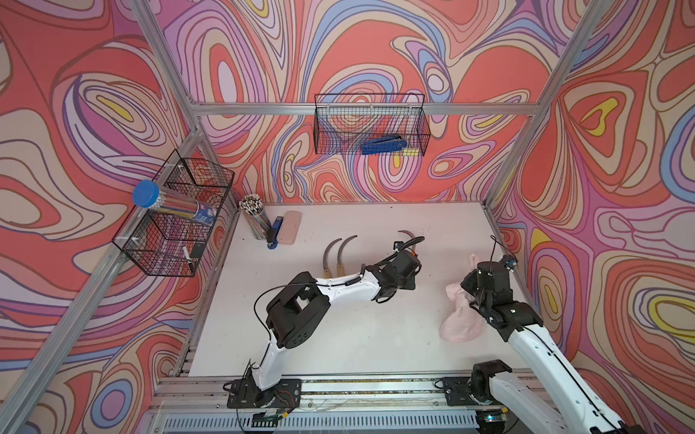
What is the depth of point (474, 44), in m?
0.797
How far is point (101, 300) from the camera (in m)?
0.562
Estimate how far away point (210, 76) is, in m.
0.847
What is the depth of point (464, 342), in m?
0.796
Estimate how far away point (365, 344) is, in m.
0.838
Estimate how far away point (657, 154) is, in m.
0.574
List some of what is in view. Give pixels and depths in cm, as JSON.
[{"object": "cup of pencils", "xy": [252, 206], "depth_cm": 96.6}, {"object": "yellow item in basket", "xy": [407, 152], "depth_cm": 86.0}, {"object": "blue tool in basket", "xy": [396, 143], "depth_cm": 87.5}, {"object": "pink case", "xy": [288, 234], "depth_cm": 108.7}, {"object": "blue stapler", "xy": [272, 232], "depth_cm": 107.5}, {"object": "clear tube blue cap", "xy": [146, 193], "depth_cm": 63.5}]
